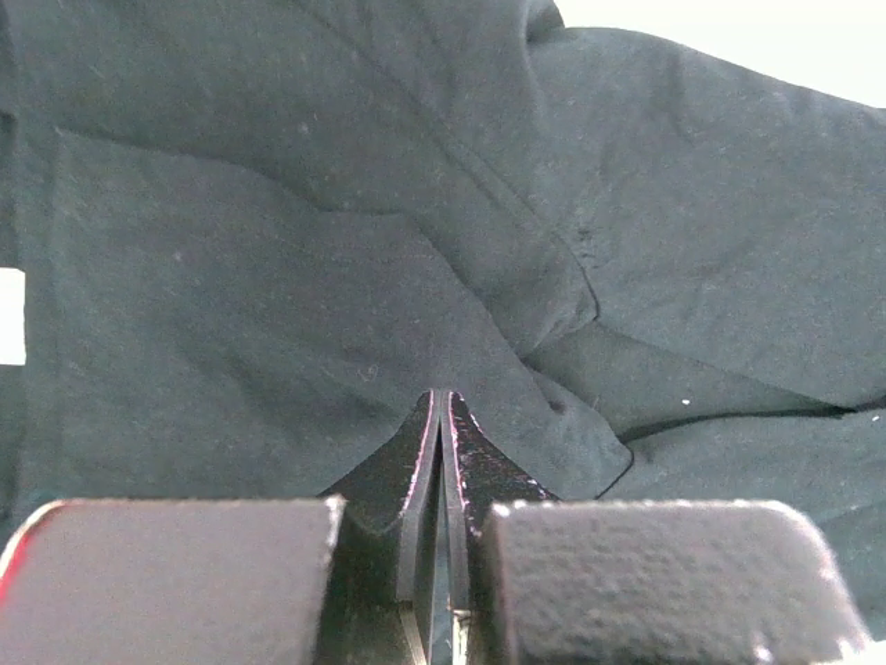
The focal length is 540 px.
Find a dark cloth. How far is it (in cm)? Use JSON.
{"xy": [277, 277], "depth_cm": 19.0}
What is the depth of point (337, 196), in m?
0.190
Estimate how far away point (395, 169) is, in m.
0.190
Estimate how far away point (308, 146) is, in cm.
18.5
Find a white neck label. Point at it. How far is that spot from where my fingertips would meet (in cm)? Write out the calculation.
Where the fingertips would meet: at (438, 423), depth ≈ 14.9 cm
White neck label: at (11, 316), depth ≈ 18.4 cm
Forward = object depth − fingertip depth = 18.4 − 14.9 = 3.5 cm
Right of the fingertips ≈ -15.0 cm
Down from the fingertips ≈ -3.4 cm
Straight-line distance = √(forward² + right² + down²) = √(3.5² + (-15.0)² + (-3.4)²) = 15.8 cm
